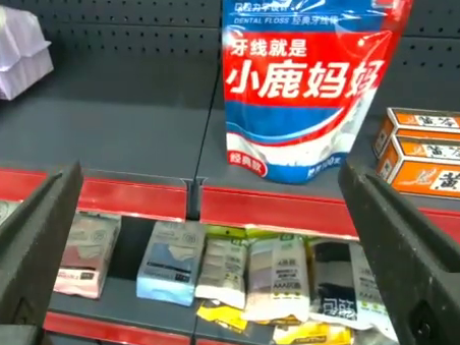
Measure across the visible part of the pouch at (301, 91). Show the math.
Actual size ≈ 13.3 cm
Endpoints: (223, 91), (376, 91)
Apparent size = 376 − 223 = 153 px
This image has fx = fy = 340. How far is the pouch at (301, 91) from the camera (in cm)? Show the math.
Depth = focal length × actual size / apparent size = 340 × 13.3 / 153 = 29.6 cm
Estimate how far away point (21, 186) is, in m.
0.369
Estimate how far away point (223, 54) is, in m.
0.280
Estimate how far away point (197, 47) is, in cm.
54.0
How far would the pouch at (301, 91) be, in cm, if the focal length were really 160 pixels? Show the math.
Depth = focal length × actual size / apparent size = 160 × 13.3 / 153 = 13.9 cm
